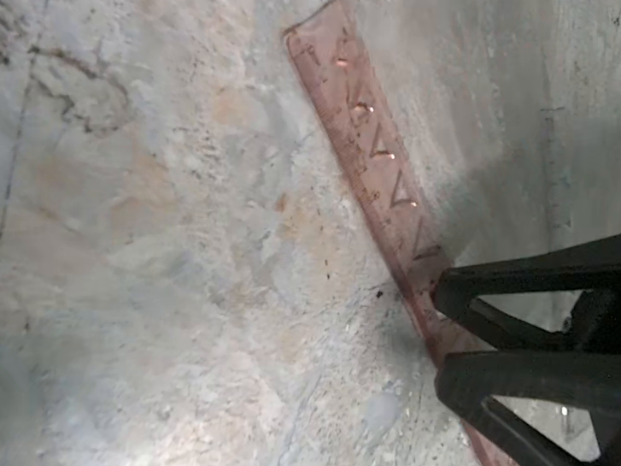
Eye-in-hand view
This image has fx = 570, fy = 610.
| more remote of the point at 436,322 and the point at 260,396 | the point at 436,322 |
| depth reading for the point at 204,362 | 15.0 cm |
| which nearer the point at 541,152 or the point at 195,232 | the point at 195,232 |
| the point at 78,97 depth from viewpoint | 12.9 cm |
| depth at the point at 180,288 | 14.6 cm |
